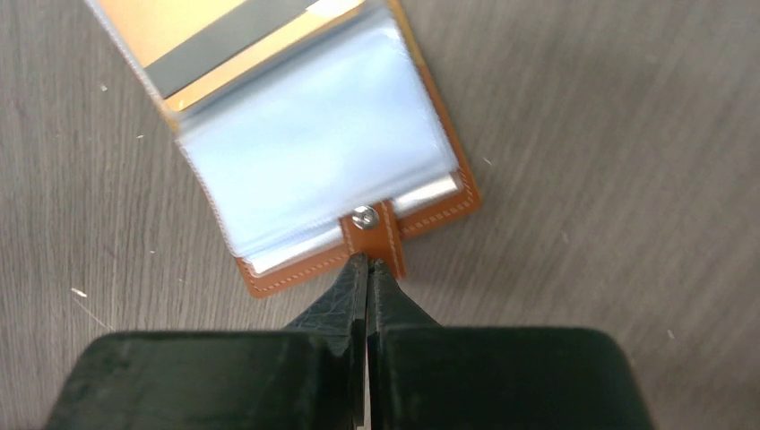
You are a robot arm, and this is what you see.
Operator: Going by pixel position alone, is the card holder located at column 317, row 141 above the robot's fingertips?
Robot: Yes.
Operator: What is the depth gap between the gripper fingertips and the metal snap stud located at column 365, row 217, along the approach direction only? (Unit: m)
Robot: About 0.016 metres.
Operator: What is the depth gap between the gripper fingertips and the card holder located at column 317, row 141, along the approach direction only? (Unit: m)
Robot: About 0.032 metres.
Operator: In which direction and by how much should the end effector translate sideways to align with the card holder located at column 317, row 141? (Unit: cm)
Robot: 1.8 centimetres left.
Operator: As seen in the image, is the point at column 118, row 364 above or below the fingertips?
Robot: Below.
